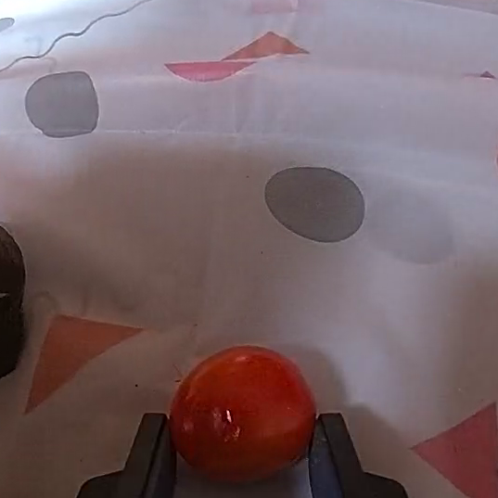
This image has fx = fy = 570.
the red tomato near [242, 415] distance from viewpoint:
4.3in
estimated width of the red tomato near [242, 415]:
1.2in
